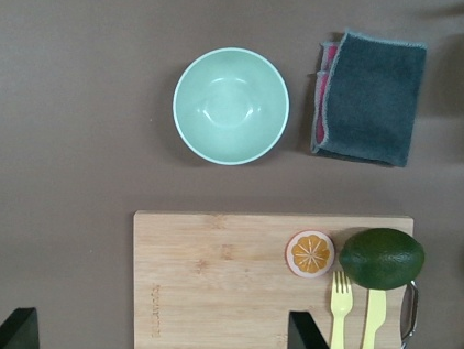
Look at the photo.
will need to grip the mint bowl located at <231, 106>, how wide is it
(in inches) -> roughly 4.7 inches
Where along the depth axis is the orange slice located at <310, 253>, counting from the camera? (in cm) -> roughly 49.8 centimetres
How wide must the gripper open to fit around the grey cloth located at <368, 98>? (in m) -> roughly 0.117 metres
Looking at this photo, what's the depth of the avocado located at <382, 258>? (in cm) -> roughly 44.4 centimetres
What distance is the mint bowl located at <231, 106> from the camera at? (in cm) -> roughly 47.8 centimetres
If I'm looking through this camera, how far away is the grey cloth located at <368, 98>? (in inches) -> roughly 18.5 inches
